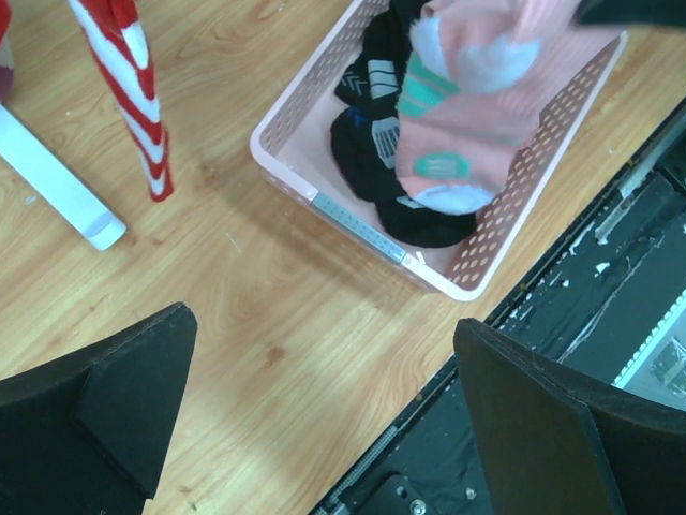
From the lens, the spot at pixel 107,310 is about 38 cm away.
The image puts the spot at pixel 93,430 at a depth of 8 cm.
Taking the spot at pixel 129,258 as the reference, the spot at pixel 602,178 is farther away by 10 cm.
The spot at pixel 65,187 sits 37 cm from the camera.
